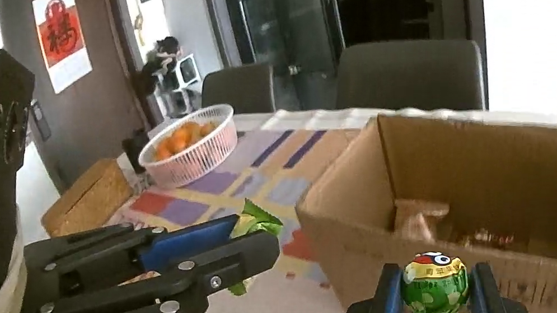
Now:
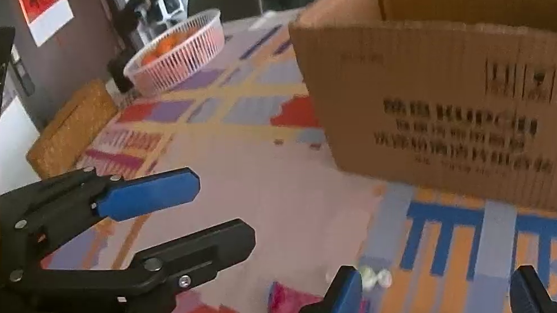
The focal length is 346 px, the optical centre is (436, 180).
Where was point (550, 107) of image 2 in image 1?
[533, 305]
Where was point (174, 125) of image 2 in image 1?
hidden
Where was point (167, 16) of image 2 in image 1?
[183, 85]
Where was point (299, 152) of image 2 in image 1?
[309, 289]
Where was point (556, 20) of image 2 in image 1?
[553, 178]
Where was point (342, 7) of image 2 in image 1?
[346, 172]
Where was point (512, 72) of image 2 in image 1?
[499, 282]
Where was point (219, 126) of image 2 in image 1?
hidden
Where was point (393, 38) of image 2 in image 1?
[392, 245]
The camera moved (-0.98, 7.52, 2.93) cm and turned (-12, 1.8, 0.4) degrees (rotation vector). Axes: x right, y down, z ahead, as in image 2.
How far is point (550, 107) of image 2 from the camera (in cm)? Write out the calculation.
Same point in image 1: (533, 305)
Lens distortion: too large to triangulate
Depth ≈ 18.4 cm
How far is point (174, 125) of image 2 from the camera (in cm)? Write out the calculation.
Same point in image 1: hidden, so can't triangulate
Depth ≈ 41.0 cm
